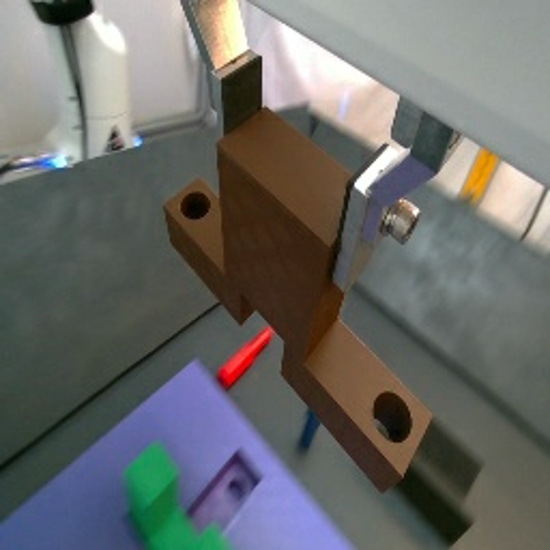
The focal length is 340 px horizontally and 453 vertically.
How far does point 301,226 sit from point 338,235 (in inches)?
0.54

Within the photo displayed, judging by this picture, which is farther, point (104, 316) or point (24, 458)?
point (104, 316)

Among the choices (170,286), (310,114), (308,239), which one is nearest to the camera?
(308,239)

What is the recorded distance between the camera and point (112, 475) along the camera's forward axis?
0.310m

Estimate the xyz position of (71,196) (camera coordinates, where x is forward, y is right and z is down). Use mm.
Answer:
(403, -237, -73)

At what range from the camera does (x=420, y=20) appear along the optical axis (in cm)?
6.1

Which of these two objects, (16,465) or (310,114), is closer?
(16,465)

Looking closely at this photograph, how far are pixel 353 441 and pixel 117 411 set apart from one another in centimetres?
33.1

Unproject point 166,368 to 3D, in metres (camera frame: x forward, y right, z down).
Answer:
(0.458, -0.139, 0.093)

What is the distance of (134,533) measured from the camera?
0.935 ft

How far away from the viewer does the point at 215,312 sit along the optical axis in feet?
1.771

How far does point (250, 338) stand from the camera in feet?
1.709

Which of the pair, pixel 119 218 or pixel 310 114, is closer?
pixel 119 218

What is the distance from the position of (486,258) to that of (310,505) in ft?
1.523

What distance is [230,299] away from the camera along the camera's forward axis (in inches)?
8.19

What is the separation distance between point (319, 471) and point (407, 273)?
0.339 metres

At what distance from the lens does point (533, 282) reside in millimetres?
551

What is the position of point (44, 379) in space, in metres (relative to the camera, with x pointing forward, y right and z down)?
(0.371, -0.250, 0.085)

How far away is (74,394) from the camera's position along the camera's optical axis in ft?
1.279

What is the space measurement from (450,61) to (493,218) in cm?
64.6

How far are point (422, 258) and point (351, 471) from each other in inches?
13.29

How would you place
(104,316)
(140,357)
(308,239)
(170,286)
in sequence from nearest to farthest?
1. (308,239)
2. (104,316)
3. (140,357)
4. (170,286)

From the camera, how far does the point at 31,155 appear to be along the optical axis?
21.81 inches
